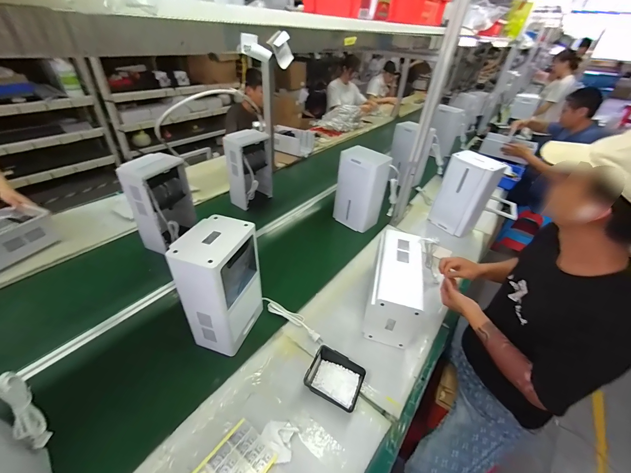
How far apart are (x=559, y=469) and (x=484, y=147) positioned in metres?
2.061

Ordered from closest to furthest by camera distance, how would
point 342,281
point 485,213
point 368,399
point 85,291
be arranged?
point 368,399 < point 342,281 < point 85,291 < point 485,213

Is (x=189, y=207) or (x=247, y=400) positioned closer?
(x=247, y=400)

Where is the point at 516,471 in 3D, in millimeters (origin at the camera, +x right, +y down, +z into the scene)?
(816, 956, 1124)

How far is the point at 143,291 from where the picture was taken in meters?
1.091

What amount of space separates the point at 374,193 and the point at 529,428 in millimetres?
952

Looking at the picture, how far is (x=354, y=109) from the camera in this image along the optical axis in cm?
263.8

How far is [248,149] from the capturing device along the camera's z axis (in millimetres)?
1296

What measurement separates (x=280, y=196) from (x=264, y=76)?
641 millimetres

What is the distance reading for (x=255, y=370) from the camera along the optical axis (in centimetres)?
76.9

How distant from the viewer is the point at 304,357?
2.638 ft

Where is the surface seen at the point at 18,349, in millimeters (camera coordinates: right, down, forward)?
(-1100, 421, 1026)

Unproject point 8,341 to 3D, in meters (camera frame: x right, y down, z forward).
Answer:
(-1.115, 0.382, 1.004)

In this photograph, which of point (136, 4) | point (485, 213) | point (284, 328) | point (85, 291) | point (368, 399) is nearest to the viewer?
point (136, 4)

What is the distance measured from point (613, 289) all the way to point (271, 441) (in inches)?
33.23

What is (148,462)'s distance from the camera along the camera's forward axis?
23.24 inches

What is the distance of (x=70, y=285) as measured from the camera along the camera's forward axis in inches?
44.55

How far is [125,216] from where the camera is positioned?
49.15 inches

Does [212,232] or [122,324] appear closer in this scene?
[212,232]

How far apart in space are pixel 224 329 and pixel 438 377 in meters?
0.828

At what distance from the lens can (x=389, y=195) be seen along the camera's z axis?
52.75 inches

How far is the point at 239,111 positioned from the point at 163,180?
1337 millimetres

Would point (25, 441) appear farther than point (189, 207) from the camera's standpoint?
No
